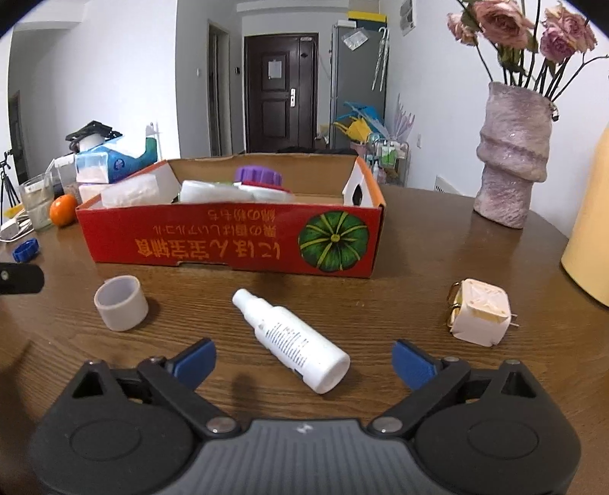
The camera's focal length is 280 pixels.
the white spray bottle how wide
Tell me briefly.
Around 2.8cm, I'd say.

Identify whichever of the red cardboard box and the cream plug adapter lies farther from the camera. Answer in a sentence.
The red cardboard box is more distant.

Can you tell how far the pink vase is from the camera? Tell me briefly.
Depth: 33.5cm.

